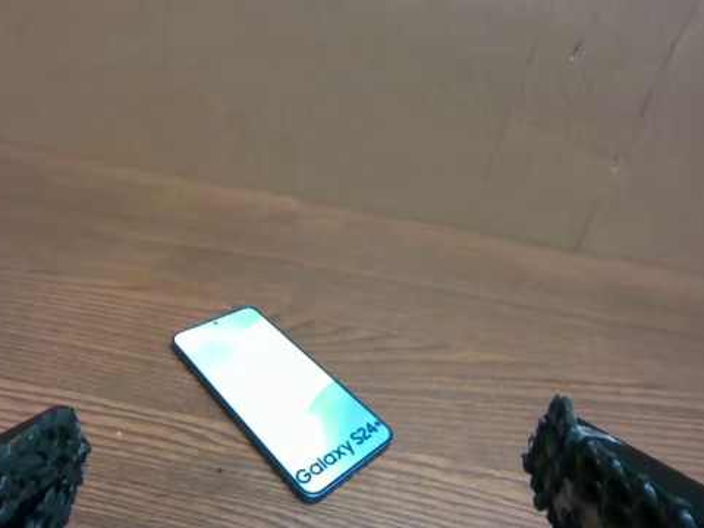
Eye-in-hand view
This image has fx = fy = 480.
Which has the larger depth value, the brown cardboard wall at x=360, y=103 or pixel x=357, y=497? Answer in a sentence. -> Between the brown cardboard wall at x=360, y=103 and pixel x=357, y=497, the more distant from the lens is the brown cardboard wall at x=360, y=103.
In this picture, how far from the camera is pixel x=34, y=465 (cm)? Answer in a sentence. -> From the viewpoint of this photo, pixel x=34, y=465 is 7.7 cm away.
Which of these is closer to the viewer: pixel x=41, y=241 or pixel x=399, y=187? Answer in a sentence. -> Out of pixel x=41, y=241 and pixel x=399, y=187, closest to the camera is pixel x=41, y=241.
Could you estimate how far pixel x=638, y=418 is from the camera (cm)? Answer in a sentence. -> From the lens, pixel x=638, y=418 is about 37.4 cm away.
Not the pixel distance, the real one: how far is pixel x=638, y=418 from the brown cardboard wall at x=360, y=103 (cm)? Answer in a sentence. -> Pixel x=638, y=418 and the brown cardboard wall at x=360, y=103 sit about 42.0 cm from each other.
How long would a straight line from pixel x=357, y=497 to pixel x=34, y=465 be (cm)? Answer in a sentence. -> The estimated distance from pixel x=34, y=465 to pixel x=357, y=497 is 22.2 cm.
